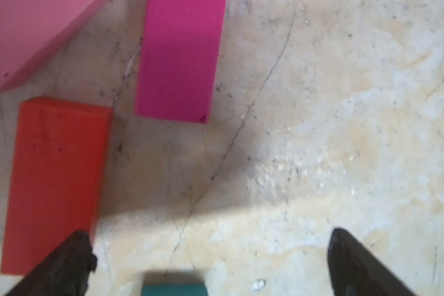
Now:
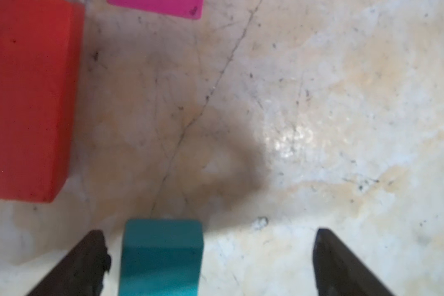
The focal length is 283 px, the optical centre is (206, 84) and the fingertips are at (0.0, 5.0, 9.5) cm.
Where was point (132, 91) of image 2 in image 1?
[150, 174]
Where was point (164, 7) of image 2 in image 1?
[179, 115]
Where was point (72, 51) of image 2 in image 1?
[102, 145]
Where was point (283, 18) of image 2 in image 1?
[275, 110]
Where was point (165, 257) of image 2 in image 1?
out of view
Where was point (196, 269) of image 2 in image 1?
out of view
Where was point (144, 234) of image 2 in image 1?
out of view
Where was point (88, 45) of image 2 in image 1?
[115, 139]
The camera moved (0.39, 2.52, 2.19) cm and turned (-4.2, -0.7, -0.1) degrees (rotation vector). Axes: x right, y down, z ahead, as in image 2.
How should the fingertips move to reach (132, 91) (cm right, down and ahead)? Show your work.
In image 1: (150, 174)
Lens distortion: small, but non-square pixels can throw off triangulation
Estimated depth ≈ 10.2 cm
Right of the camera = (x - centre x) × depth / focal length = (132 - 206) × 10.2 / 283 = -2.7 cm
Down from the camera = (y - centre y) × depth / focal length = (91 - 84) × 10.2 / 283 = 0.3 cm
From the fingertips = (right, down, depth) - fingertips = (-2.7, 0.3, 10.2) - (0.0, 5.0, 9.5) = (-2.7, -4.7, 0.7) cm
Between the fingers? no
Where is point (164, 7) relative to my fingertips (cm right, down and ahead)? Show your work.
In image 1: (179, 115)
Lens distortion: small
With the camera's turn undone = (179, 115) rotated by (4.2, 0.7, 0.1) degrees = (183, 94)
Parallax in y = 94 - 7 = 87 px
Pixels from centre = 94 - 84 = 10 px
Depth = (focal length × move down - pixels from centre × move ahead) / parallax = (283 × 2.52 - 10 × 2.19) / 87 = (713.16 - 21.9) / 87 = 691.26 / 87 = 7.9 cm
Right of the camera ≈ -1.2 cm
Down from the camera ≈ -2.0 cm
From the fingertips = (right, down, depth) - fingertips = (-1.2, -2.0, 7.9) - (0.0, 5.0, 9.5) = (-1.2, -7.0, -1.6) cm
Between the fingers? no
